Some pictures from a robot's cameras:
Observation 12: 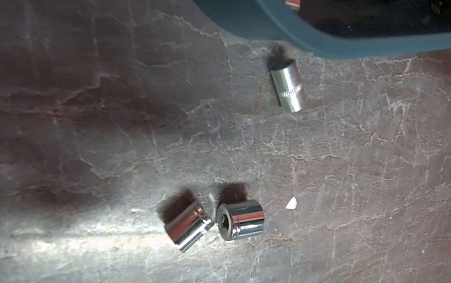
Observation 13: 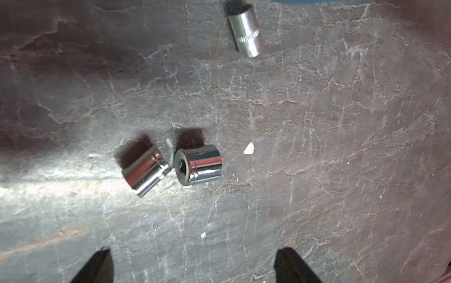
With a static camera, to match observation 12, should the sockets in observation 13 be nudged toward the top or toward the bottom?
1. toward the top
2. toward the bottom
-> 2. toward the bottom
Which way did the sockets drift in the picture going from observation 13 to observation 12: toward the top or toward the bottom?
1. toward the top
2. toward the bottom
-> 2. toward the bottom
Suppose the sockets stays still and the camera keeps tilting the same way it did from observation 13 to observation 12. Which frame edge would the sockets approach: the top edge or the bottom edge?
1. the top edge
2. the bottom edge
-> 2. the bottom edge
